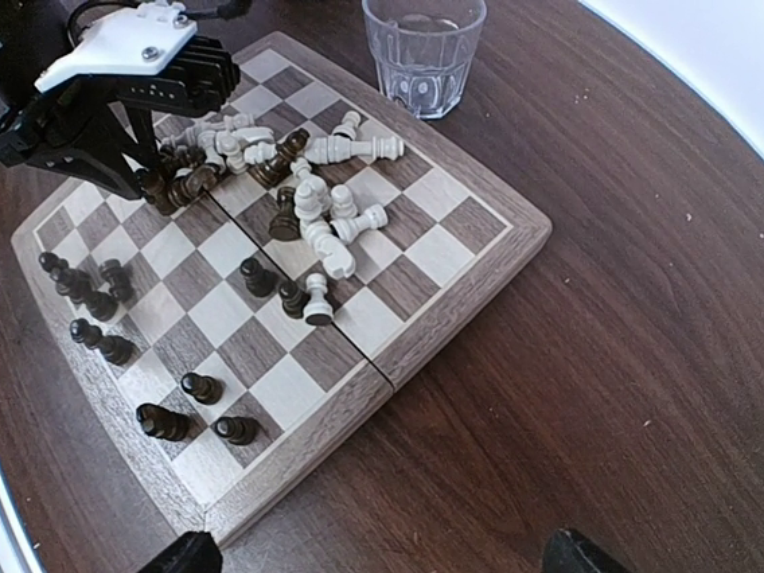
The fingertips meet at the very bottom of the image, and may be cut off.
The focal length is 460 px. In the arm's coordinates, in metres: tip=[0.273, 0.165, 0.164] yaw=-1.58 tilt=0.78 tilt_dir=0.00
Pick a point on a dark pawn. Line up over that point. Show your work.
Dark pawn: pixel (203, 389)
Going straight down, the gripper lands at: (383, 519)
Gap right in the picture ≈ -0.090 m
Gap up in the picture ≈ 0.065 m
Picture right, in the arm's axes = (cos(yaw), sin(yaw)) = (cos(-1.58), sin(-1.58)) = (-0.009, -1.000)
Picture up, in the arm's axes = (-sin(yaw), cos(yaw)) = (1.000, -0.009)
Move = gap right × picture right + gap up × picture up = -0.090 × (-0.009, -1.000) + 0.065 × (1.000, -0.009) = (0.066, 0.089) m
Goal = tip + move = (0.273, 0.165) + (0.066, 0.089) = (0.339, 0.254) m
Distance to move = √(0.066² + 0.089²) = 0.111 m
Already lined up (within 0.02 m)? 0.111 ≥ 0.02, so no
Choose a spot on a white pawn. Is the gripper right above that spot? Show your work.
White pawn: pixel (318, 310)
Going straight down, the gripper lands at: (383, 519)
Gap right in the picture ≈ -0.032 m
Gap up in the picture ≈ 0.108 m
Picture right, in the arm's axes = (cos(yaw), sin(yaw)) = (cos(-1.58), sin(-1.58)) = (-0.009, -1.000)
Picture up, in the arm's axes = (-sin(yaw), cos(yaw)) = (1.000, -0.009)
Move = gap right × picture right + gap up × picture up = -0.032 × (-0.009, -1.000) + 0.108 × (1.000, -0.009) = (0.108, 0.031) m
Goal = tip + move = (0.273, 0.165) + (0.108, 0.031) = (0.381, 0.196) m
Distance to move = √(0.108² + 0.031²) = 0.112 m
Lined up (within 0.02 m)? 0.112 ≥ 0.02, so no
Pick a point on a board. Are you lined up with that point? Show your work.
Board: pixel (462, 234)
Going straight down, the gripper lands at: (383, 519)
Gap right in the picture ≈ 0.050 m
Gap up in the picture ≈ 0.160 m
Picture right, in the arm's axes = (cos(yaw), sin(yaw)) = (cos(-1.58), sin(-1.58)) = (-0.009, -1.000)
Picture up, in the arm's axes = (-sin(yaw), cos(yaw)) = (1.000, -0.009)
Move = gap right × picture right + gap up × picture up = 0.050 × (-0.009, -1.000) + 0.160 × (1.000, -0.009) = (0.160, -0.051) m
Goal = tip + move = (0.273, 0.165) + (0.160, -0.051) = (0.433, 0.114) m
Distance to move = √(0.160² + (-0.051)²) = 0.168 m
Lined up (within 0.02 m)? 0.168 ≥ 0.02, so no
